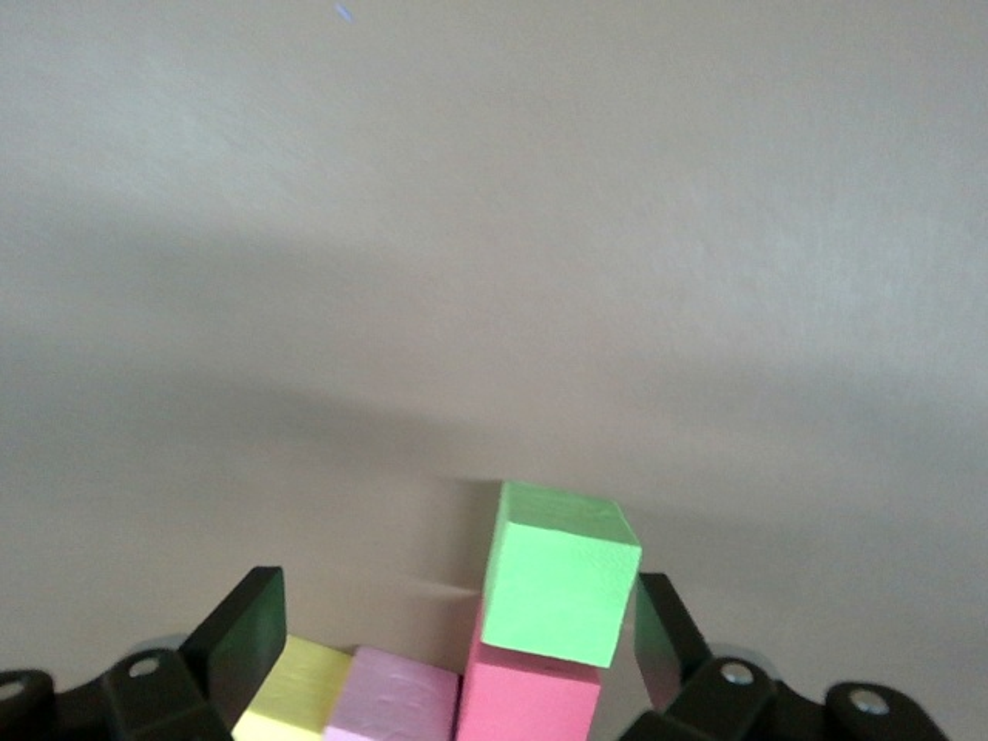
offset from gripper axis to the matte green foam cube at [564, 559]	Right: 0.038 metres, then down: 0.024 metres.
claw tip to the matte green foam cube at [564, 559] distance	0.101 metres.
